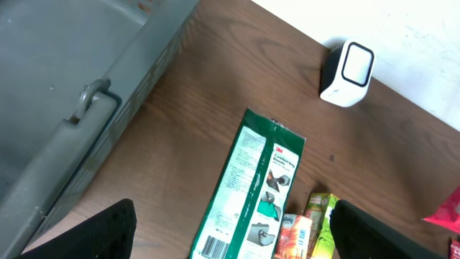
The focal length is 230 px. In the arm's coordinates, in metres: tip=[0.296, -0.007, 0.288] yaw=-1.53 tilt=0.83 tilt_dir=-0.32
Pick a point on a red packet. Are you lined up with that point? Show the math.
Red packet: pixel (446, 216)
Spot straight below the gripper: (160, 205)
Gap right in the picture ≈ 0.286 m
Gap up in the picture ≈ -0.008 m
Picture right, in the arm's axes = (cos(yaw), sin(yaw)) = (cos(-1.53), sin(-1.53)) = (0.041, -0.999)
Picture up, in the arm's axes = (-sin(yaw), cos(yaw)) = (0.999, 0.041)
Move = gap right * picture right + gap up * picture up = 0.286 * (0.041, -0.999) + (-0.008) * (0.999, 0.041) = (0.004, -0.286) m
New position = tip + move = (0.296, -0.007) + (0.004, -0.286) = (0.300, -0.293) m
Distance to move = sqrt(0.004^2 + (-0.286)^2) = 0.286 m
Lined up (within 0.02 m)? 0.286 >= 0.02, so no
